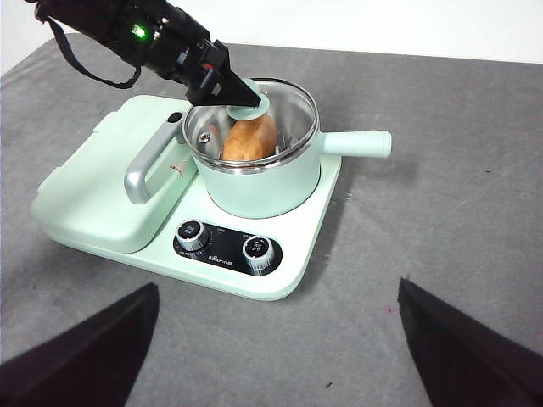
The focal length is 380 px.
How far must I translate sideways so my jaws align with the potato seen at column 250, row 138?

I'd say 0.032 meters to the left.

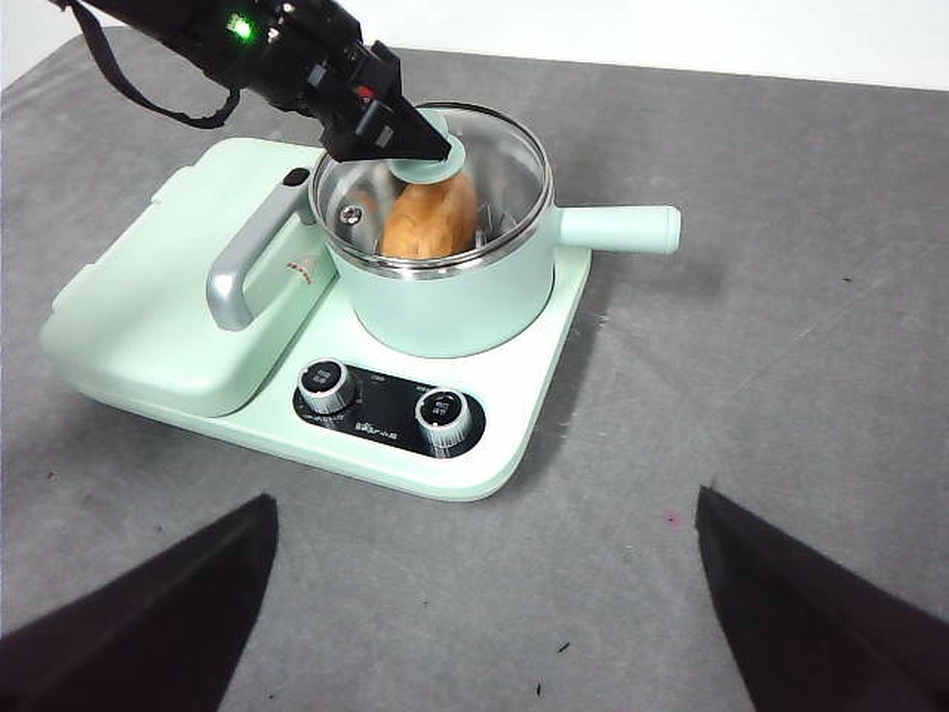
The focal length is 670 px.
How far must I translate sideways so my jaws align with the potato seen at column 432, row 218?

I'd say 0.035 meters to the left.

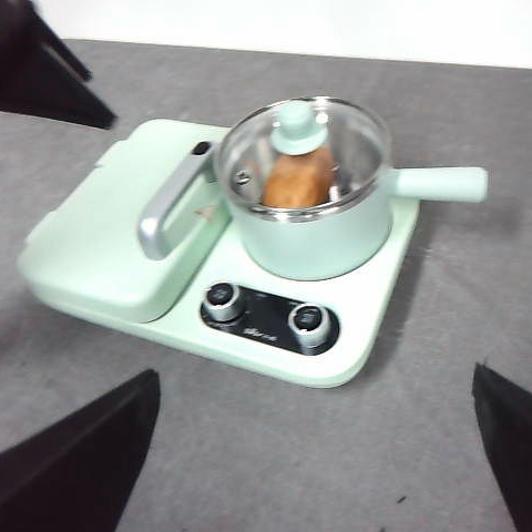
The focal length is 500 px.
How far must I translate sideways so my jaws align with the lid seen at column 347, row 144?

I'd say 0.030 meters to the right.

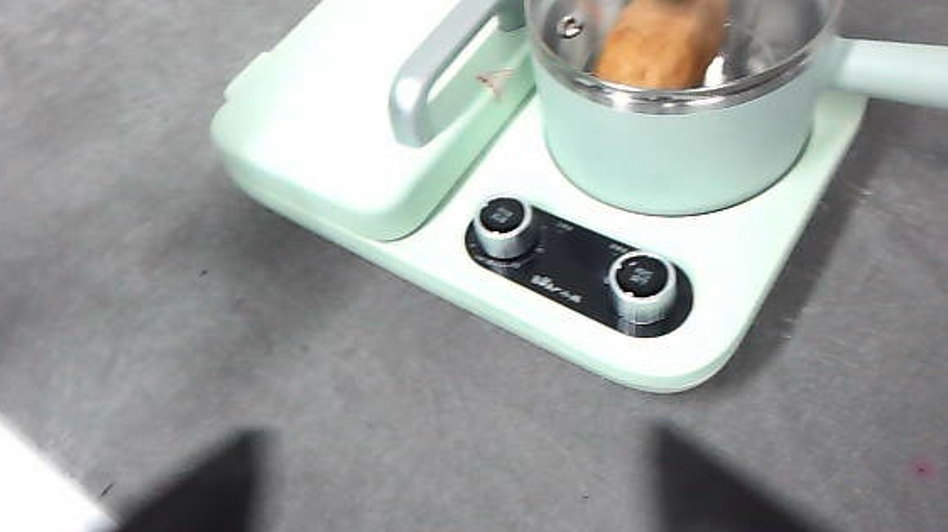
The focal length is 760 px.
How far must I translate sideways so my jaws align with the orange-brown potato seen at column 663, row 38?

I'd say 0.106 meters to the right.

